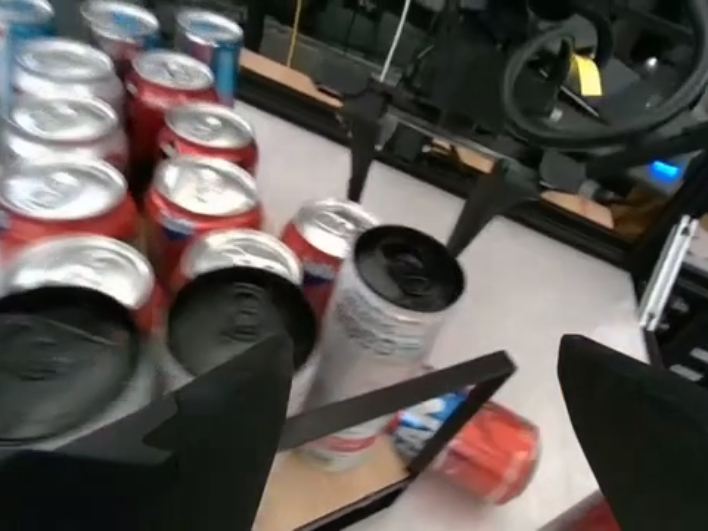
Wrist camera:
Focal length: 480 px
| TCP lateral offset to the white can near <398, 285> | 2 mm left |
| jaw tips to the red cola can near <202, 199> forward along the tool axis | 154 mm |
| the red cola can near <202, 199> L-R distance from jaws | 104 mm left |
| depth reading for the white can near <398, 285> | 205 mm |
